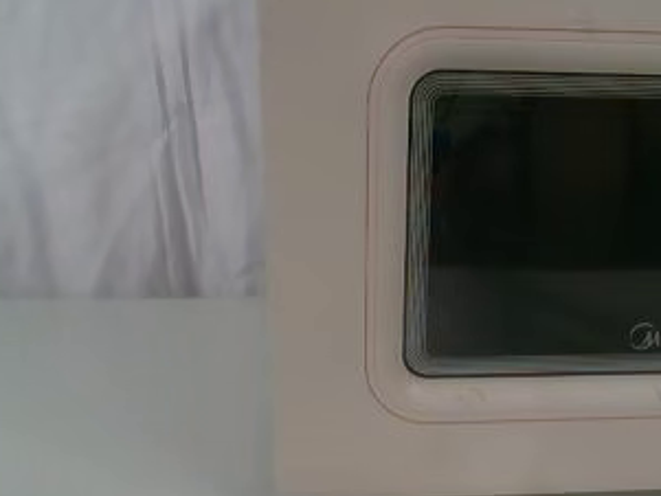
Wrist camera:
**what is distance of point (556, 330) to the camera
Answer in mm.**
358 millimeters

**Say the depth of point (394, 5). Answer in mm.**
305 millimeters

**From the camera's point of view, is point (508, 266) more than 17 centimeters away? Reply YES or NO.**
YES

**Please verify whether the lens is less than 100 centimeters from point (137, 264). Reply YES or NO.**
YES

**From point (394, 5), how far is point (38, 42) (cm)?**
43.6 centimeters

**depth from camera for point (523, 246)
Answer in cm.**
34.5 centimeters

